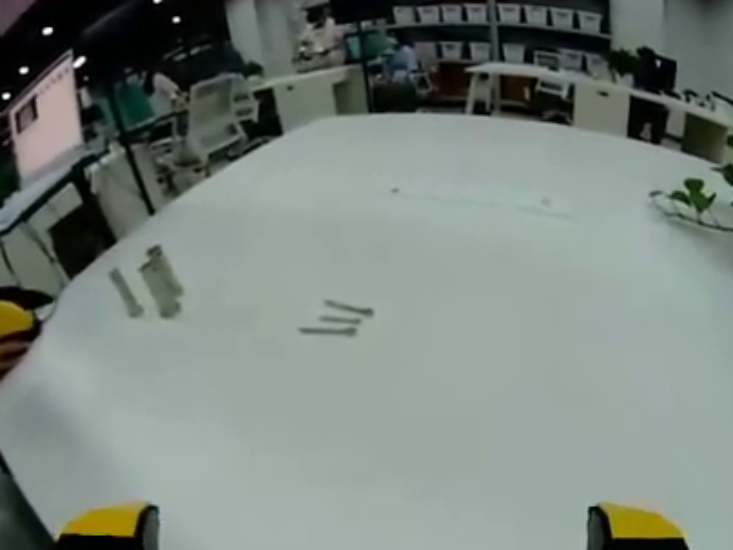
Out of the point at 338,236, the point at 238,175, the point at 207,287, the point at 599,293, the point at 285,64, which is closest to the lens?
the point at 599,293

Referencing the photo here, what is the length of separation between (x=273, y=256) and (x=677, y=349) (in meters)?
0.45

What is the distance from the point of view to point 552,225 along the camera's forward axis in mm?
441

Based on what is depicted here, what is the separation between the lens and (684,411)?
0.20 meters

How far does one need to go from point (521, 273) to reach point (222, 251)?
37.2cm

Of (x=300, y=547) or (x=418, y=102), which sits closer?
(x=300, y=547)

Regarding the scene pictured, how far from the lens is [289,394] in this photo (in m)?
0.28

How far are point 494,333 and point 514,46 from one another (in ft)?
16.18

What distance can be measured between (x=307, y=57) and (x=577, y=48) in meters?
3.21

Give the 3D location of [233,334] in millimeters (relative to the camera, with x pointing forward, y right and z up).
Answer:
(345, -126, -54)

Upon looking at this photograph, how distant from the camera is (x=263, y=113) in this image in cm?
349.5

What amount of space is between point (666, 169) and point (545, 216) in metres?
0.48

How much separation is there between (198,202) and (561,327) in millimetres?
651

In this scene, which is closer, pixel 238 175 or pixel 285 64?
pixel 238 175

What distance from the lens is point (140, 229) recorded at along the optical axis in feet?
2.11

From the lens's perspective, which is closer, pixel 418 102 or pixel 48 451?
pixel 48 451

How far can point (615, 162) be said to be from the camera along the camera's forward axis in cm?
64.9

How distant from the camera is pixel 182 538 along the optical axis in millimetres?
183

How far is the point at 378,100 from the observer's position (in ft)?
12.85

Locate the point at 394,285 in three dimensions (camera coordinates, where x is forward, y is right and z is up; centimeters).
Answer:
(37.3, 2.7, -1.0)

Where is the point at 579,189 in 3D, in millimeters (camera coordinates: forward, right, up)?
(533, 332, 147)

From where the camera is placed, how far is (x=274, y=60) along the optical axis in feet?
17.34

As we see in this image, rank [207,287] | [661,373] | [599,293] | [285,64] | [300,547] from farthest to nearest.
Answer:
[285,64]
[207,287]
[599,293]
[661,373]
[300,547]
